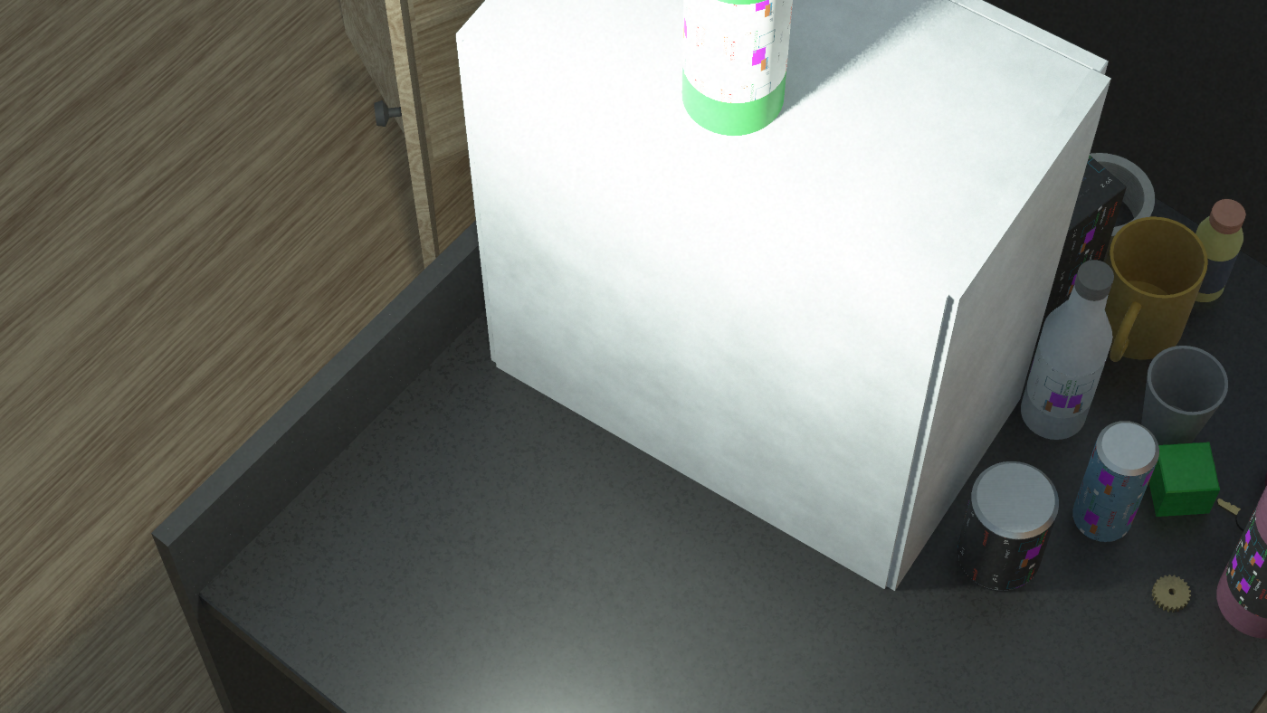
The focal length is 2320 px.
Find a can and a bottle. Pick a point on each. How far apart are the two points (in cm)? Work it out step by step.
Can: at (1007, 525), depth ≈ 195.3 cm
Bottle: at (1220, 246), depth ≈ 211.9 cm
Offset across the image ≈ 32.7 cm
Depth offset = 211.9 - 195.3 = 16.6 cm
Straight-line distance = √(offset across the image² + depth offset²) = √(32.7² + 16.6²) = 36.7 cm
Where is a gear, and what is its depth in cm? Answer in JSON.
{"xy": [1167, 598], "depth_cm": 203.1}
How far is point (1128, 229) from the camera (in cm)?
211.4
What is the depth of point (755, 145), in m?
1.698
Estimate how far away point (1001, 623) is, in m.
2.027
